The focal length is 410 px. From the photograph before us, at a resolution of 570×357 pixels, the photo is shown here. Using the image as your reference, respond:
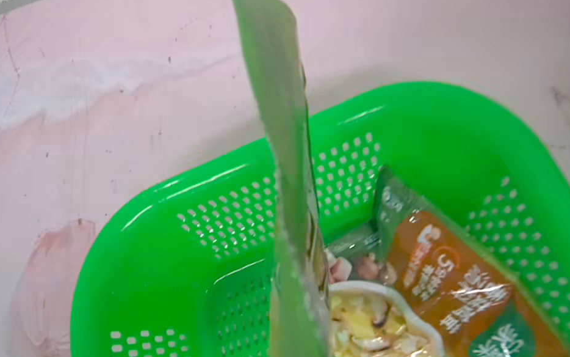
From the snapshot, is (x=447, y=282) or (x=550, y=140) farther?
(x=550, y=140)

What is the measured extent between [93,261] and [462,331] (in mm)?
218

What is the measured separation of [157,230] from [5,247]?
23.2 centimetres

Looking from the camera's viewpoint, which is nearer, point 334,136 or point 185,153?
point 334,136

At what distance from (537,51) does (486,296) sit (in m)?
0.194

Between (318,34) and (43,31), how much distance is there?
328 mm

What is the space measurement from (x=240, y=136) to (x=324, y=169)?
126 mm

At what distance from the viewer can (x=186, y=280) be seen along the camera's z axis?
29.1cm

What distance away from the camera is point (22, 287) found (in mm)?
364

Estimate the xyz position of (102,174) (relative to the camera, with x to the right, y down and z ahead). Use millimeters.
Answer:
(-173, -4, 383)

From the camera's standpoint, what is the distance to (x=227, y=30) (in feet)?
1.319

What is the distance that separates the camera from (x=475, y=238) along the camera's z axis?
0.239 metres

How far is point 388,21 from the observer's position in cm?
35.9

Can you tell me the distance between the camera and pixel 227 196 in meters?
0.248

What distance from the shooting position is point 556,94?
11.92 inches

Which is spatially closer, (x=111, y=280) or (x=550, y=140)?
(x=111, y=280)

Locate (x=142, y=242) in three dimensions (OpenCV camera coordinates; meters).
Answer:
(-0.087, 0.036, 0.249)

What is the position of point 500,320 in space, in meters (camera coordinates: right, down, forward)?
(0.116, 0.072, 0.224)

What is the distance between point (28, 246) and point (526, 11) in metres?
0.469

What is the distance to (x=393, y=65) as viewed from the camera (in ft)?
1.129

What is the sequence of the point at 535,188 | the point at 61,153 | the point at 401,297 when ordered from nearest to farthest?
the point at 535,188 < the point at 401,297 < the point at 61,153

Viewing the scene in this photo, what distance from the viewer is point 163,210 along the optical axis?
0.244 metres

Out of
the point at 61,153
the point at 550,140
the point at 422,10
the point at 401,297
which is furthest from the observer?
the point at 61,153
